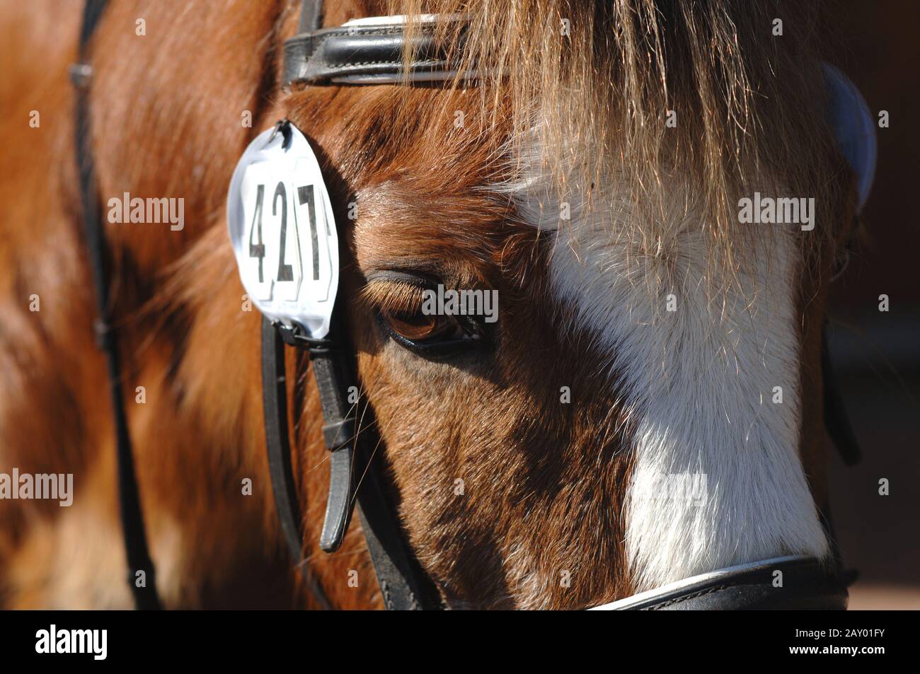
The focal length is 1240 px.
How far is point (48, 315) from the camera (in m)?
0.716
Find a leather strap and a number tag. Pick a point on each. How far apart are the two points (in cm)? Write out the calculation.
Leather strap: pixel (342, 467), depth ~ 54.4 cm
Number tag: pixel (284, 230), depth ~ 55.4 cm
Difference in the image plane ~ 10.8 cm
Depth difference = 55.4 - 54.4 = 1.0 cm
Distance = sqrt(difference in the image plane**2 + depth difference**2) = sqrt(10.8**2 + 1.0**2) = 10.8 cm
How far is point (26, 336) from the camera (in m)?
0.719
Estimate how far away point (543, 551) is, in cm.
50.5
